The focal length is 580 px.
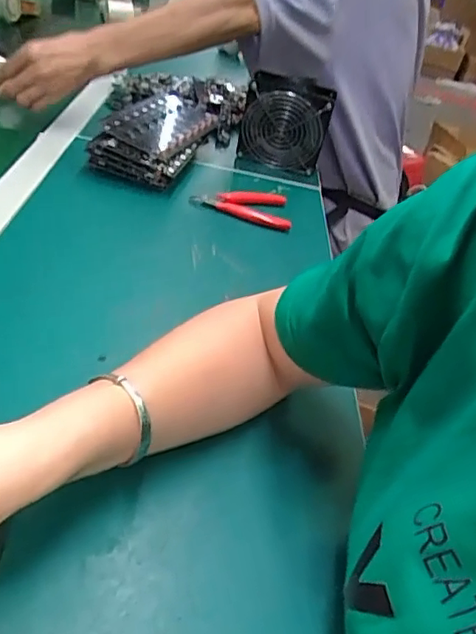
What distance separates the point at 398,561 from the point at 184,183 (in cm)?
59.2

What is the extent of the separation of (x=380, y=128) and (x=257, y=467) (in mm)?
821

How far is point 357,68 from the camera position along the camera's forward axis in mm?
960

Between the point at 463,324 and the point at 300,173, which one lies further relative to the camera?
the point at 300,173

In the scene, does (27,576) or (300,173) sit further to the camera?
(300,173)

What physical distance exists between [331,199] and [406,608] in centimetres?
94.4

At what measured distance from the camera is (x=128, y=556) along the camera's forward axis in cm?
34.4

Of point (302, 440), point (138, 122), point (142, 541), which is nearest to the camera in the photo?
point (142, 541)

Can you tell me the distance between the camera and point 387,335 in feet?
0.98

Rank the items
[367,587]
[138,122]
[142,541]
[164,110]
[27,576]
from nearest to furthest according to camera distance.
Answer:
[367,587] → [27,576] → [142,541] → [138,122] → [164,110]

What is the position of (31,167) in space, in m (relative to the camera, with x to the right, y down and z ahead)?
(-0.249, -0.180, 0.695)

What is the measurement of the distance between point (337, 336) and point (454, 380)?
0.279ft

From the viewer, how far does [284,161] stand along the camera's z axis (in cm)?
83.4

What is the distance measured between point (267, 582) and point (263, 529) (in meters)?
0.03

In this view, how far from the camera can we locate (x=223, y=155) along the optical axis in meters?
0.86

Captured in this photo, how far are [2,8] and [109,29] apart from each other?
617 mm

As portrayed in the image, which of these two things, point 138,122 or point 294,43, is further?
point 294,43

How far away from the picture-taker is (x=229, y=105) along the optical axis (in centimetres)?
94.5

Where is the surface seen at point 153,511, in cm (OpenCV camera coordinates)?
(-5.3, 12.1, 36.5)

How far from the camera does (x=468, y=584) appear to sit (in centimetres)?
21.9

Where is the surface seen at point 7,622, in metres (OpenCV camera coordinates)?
(-0.118, 0.156, 0.300)

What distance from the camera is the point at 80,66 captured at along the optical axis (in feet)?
2.40

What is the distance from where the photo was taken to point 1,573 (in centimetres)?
31.5
